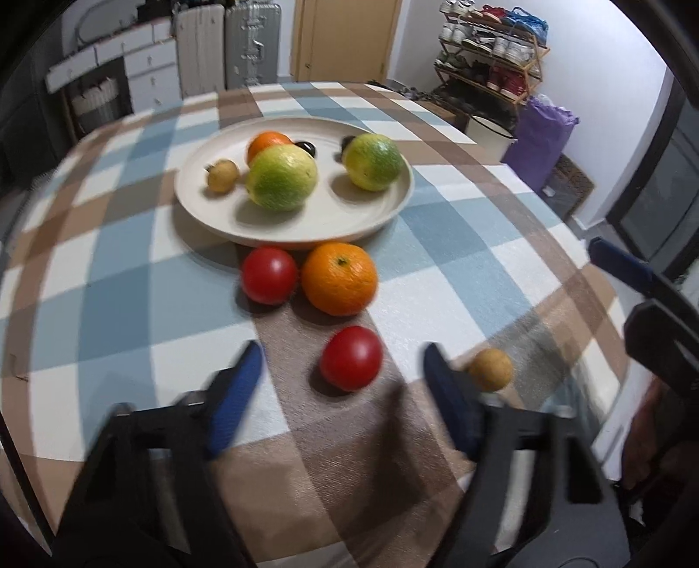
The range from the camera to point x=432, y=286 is 21.5cm.
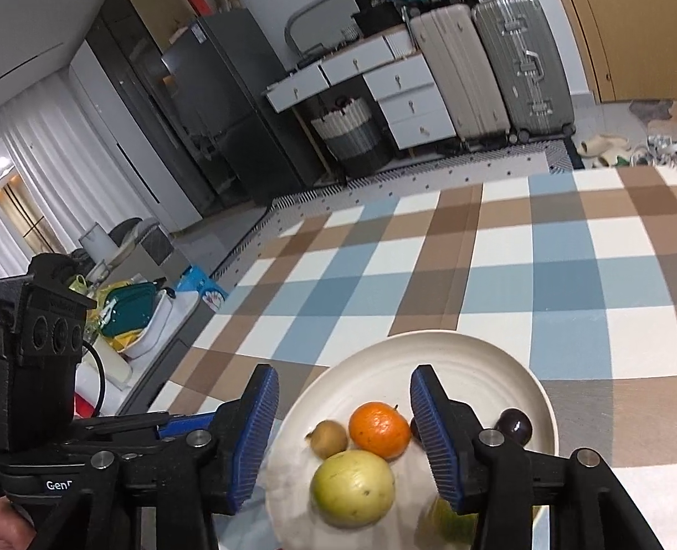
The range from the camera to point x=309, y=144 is 250.8cm.
